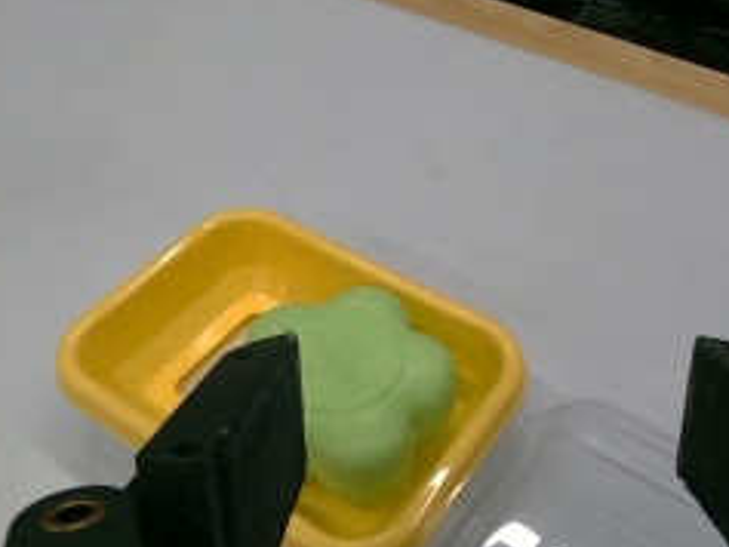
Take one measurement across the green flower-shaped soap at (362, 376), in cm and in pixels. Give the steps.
True size ≈ 5.7 cm
Edges: (329, 302), (408, 476)
Apparent size = √((408 - 329)² + (476 - 302)²) = 191 px
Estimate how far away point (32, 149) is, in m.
0.317
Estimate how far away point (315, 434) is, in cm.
17.6
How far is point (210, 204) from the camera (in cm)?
29.5
